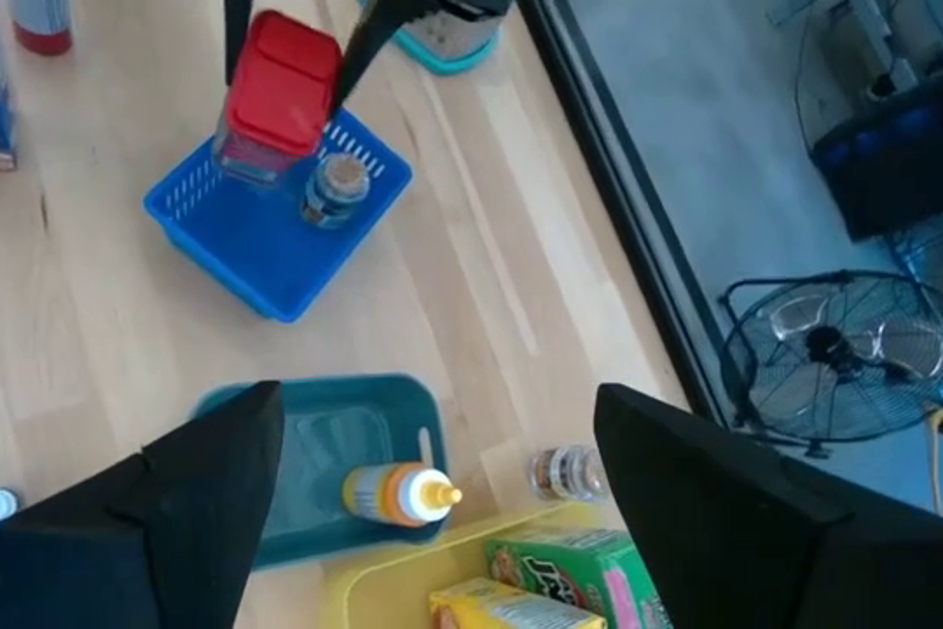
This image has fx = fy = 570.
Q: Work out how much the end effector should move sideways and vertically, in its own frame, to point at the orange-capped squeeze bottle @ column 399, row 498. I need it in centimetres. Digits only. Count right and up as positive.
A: -0.7, -14.8
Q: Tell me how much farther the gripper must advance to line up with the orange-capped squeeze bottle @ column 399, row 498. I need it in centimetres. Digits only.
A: 16.0
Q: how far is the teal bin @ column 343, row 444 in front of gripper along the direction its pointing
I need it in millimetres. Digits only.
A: 239
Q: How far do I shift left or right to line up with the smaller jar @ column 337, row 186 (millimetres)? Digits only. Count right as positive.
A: -48
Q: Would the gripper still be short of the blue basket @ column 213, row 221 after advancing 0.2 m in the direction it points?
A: yes
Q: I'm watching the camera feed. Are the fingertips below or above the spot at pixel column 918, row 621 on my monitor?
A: above
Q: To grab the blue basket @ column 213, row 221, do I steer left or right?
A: left
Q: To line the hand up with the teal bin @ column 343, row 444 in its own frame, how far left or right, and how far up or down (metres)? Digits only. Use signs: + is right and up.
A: -0.045, -0.166
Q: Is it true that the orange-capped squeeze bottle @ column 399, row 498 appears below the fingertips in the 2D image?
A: yes
